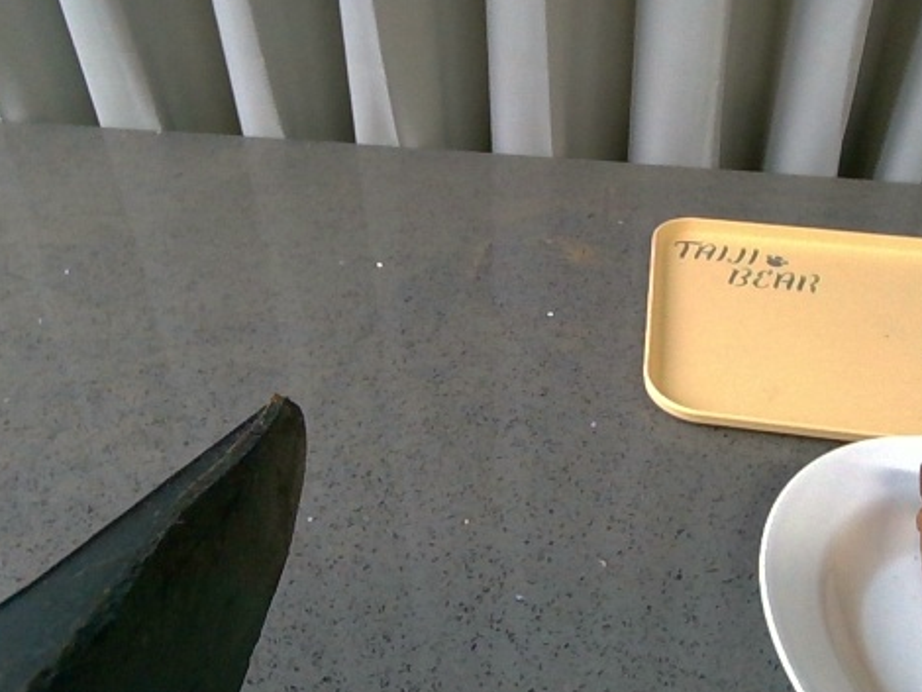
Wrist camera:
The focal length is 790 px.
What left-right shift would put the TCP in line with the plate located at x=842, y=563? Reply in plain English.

Measured left/right from the fingertips, the plate located at x=842, y=563 sits 0.128 m right.

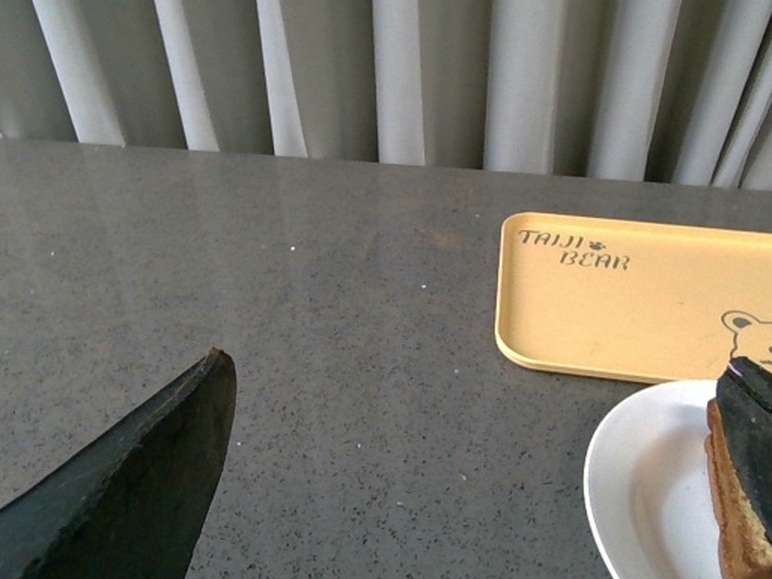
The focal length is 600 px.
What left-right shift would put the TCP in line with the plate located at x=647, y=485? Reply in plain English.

Measured left/right from the fingertips, the plate located at x=647, y=485 sits 0.127 m right.

